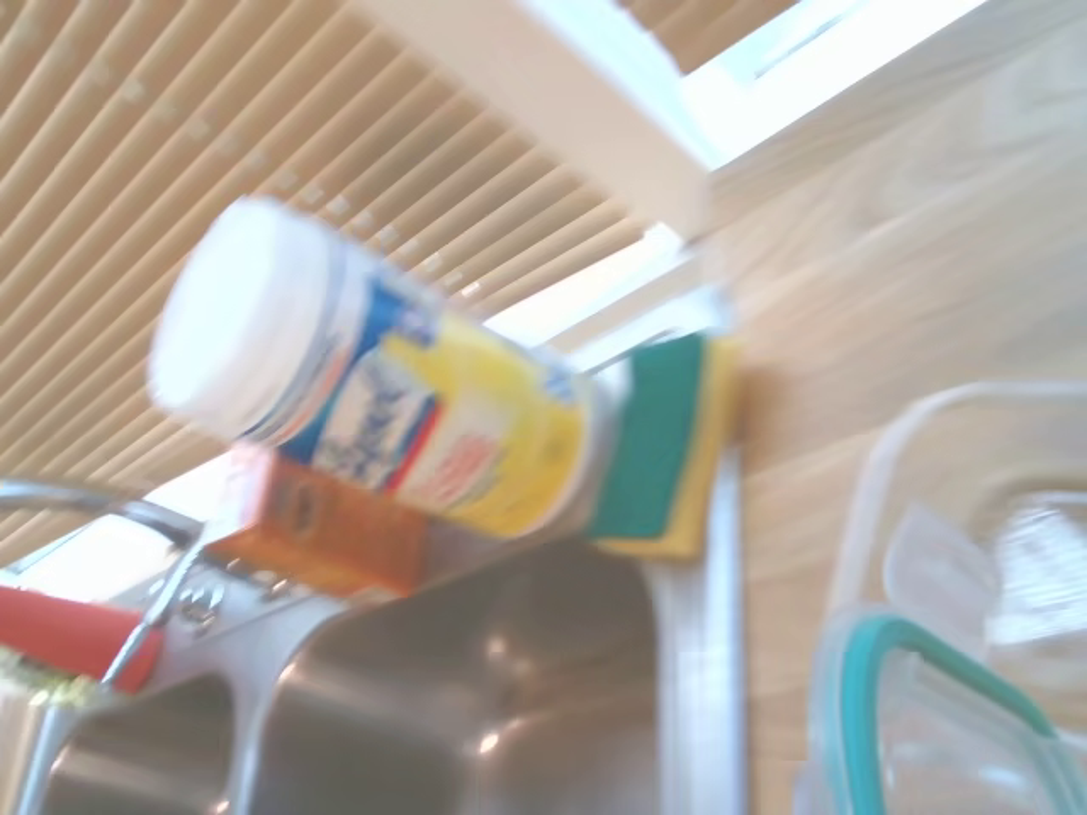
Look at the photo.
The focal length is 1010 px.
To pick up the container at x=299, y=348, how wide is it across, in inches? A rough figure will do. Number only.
4

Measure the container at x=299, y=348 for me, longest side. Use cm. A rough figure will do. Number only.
23

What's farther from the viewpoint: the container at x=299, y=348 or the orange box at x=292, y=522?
orange box

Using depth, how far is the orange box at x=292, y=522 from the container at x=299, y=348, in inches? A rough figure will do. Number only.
7

